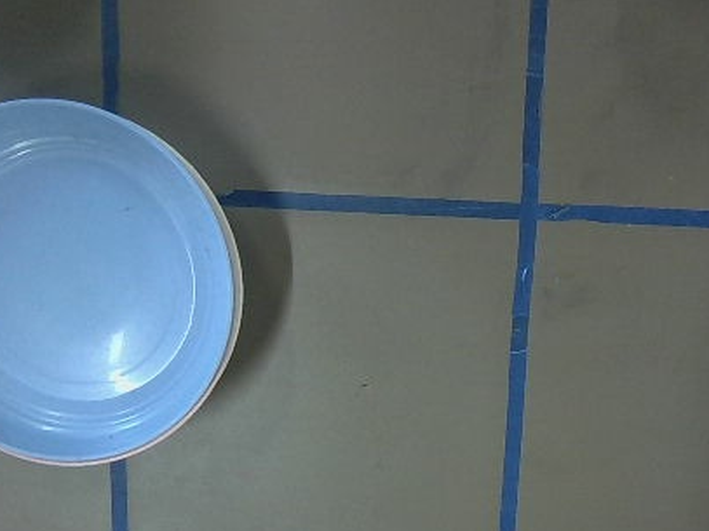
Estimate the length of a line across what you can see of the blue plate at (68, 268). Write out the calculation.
True size ≈ 20.4 cm
Edge pixels: (66, 101), (66, 463)
Apparent size = 463 - 101 = 362 px
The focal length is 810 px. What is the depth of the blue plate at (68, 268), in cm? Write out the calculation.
Depth = focal length × true size / apparent size = 810 × 20.4 / 362 = 45.6 cm
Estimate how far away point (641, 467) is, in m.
0.504
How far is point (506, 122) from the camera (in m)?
0.468
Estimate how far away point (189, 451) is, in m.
0.507
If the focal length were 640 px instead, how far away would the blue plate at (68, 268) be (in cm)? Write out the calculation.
Depth = focal length × true size / apparent size = 640 × 20.4 / 362 = 36.1 cm
